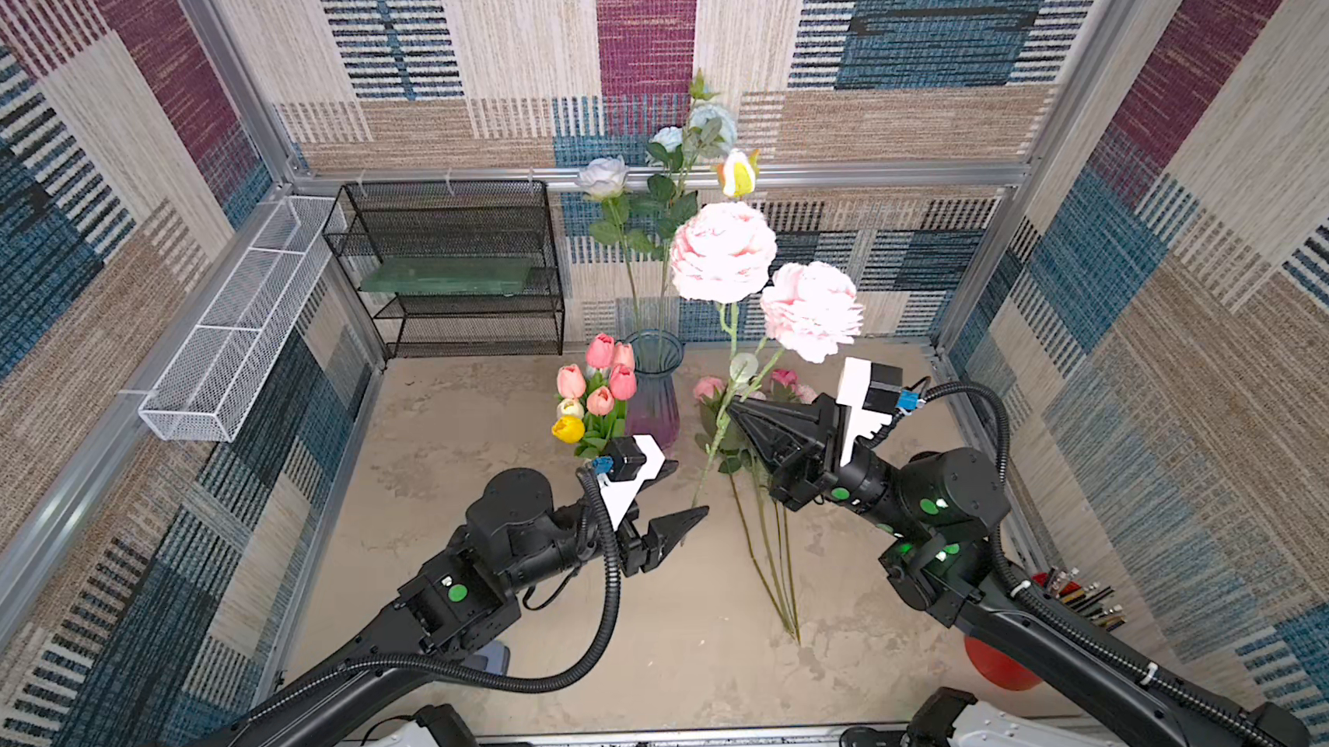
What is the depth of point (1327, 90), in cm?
56.1
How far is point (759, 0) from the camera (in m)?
0.77
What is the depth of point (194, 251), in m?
0.76
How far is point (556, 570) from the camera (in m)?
0.55
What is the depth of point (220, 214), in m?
0.81
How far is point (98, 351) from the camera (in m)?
0.62
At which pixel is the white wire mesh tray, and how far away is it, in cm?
(220, 374), 73.1 cm
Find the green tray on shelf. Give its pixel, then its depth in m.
(418, 274), 0.994 m
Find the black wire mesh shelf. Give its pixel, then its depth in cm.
(438, 266), 107.7 cm
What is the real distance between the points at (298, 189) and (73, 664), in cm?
69.9
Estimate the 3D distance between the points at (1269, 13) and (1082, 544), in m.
0.68
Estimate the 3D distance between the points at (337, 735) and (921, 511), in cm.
49.1
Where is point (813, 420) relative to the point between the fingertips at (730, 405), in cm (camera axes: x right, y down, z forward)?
7.2, 1.3, -1.4
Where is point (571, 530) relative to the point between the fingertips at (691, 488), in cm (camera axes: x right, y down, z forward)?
-11.8, 2.9, -7.2
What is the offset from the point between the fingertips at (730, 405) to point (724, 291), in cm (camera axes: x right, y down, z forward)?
-2.3, -8.2, -11.9
